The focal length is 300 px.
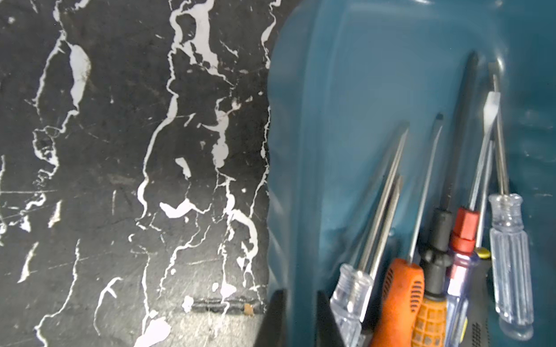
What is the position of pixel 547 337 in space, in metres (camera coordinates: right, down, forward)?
(0.137, 0.077, 0.149)

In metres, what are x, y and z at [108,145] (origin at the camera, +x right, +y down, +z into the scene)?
(-0.082, -0.014, 0.153)

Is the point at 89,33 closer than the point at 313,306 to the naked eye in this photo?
No

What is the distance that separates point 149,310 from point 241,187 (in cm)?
7.4

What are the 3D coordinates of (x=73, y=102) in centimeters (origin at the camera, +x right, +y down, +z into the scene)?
(-9.6, -3.2, 14.8)

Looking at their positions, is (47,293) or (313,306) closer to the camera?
(313,306)

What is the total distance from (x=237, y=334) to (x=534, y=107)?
0.200m

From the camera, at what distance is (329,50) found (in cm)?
6.4

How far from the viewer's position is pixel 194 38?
15.3cm

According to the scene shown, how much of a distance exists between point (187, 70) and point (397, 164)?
122 mm

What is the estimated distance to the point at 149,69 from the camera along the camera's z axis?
0.151 metres

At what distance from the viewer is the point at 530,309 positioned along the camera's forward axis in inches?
6.13

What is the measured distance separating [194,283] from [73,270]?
5.6cm

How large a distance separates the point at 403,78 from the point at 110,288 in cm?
18.2

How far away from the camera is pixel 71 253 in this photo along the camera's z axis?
0.157m

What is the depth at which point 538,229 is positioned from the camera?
0.153 meters

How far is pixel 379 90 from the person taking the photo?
155 mm

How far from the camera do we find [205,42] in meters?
0.154

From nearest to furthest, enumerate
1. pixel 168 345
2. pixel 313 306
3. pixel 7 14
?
pixel 313 306 < pixel 7 14 < pixel 168 345

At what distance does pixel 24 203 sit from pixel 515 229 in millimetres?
246

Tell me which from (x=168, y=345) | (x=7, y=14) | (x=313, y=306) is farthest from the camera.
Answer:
(x=168, y=345)

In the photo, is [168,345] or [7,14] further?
[168,345]

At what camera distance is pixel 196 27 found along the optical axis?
15.2 cm
